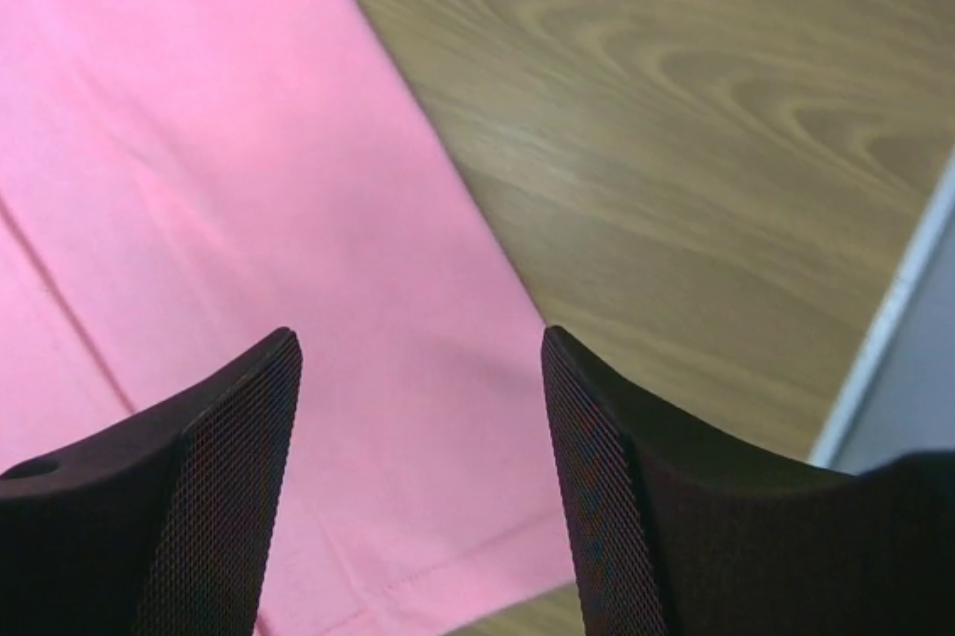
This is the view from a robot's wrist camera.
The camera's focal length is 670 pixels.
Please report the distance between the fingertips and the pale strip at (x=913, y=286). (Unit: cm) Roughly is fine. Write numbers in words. Nineteen centimetres
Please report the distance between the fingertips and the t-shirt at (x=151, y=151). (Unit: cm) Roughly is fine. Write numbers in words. Fourteen centimetres
